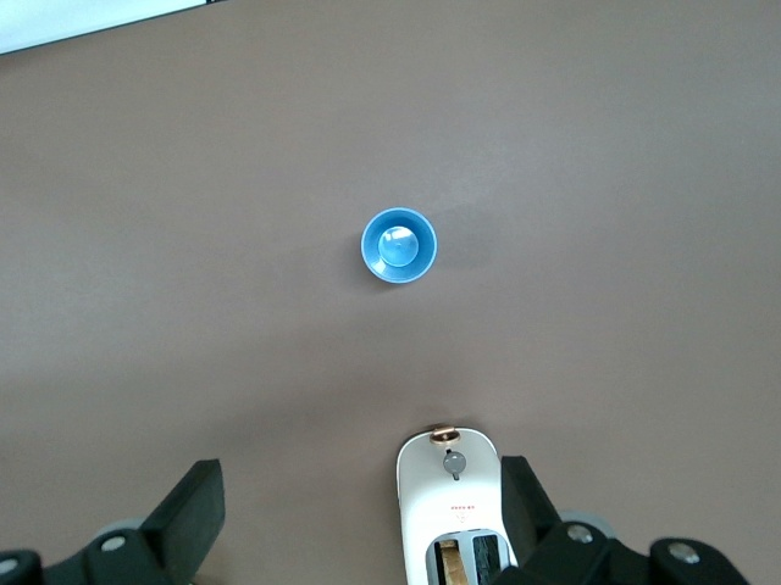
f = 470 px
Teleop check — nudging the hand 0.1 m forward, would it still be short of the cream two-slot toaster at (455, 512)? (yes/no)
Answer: Yes.
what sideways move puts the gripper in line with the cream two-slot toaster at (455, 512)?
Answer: 0.076 m to the right.
